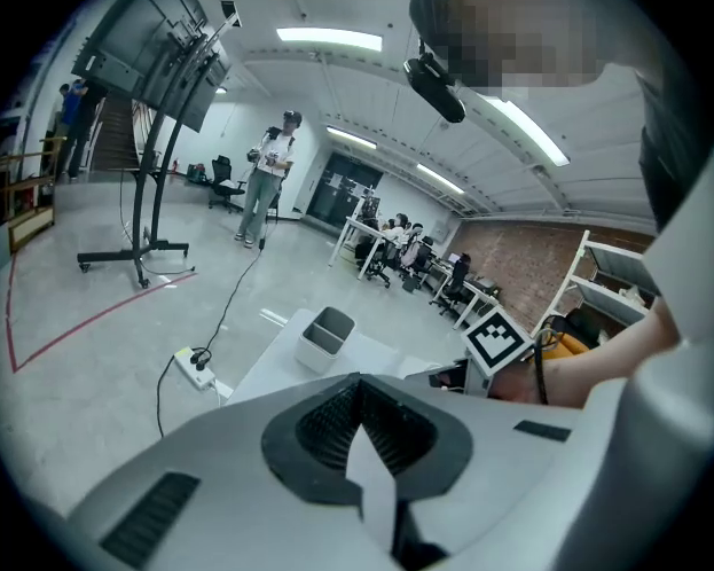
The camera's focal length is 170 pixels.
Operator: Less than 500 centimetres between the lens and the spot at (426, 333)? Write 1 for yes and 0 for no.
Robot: 1
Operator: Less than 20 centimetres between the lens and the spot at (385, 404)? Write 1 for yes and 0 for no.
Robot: 1
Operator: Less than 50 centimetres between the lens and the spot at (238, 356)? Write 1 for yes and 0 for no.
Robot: 0
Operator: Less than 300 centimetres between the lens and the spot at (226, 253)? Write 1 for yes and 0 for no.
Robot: 1
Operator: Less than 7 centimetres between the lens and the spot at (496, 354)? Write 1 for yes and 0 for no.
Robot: 0
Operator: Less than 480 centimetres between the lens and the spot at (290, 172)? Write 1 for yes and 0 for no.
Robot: 1
